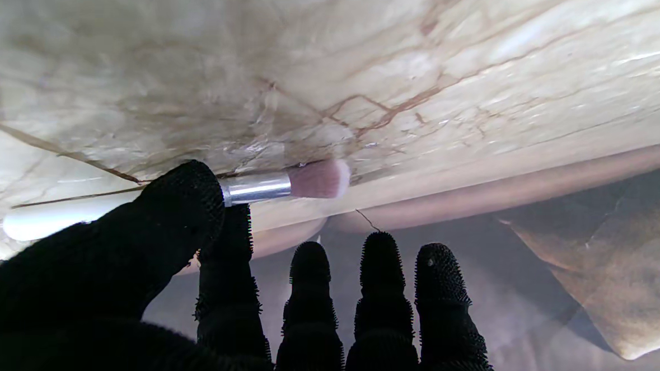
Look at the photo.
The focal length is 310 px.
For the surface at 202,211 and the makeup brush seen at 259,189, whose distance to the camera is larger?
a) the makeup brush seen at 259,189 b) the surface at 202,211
a
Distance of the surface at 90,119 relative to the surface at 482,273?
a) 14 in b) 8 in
a
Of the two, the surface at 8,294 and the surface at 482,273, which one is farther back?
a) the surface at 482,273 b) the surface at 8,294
a
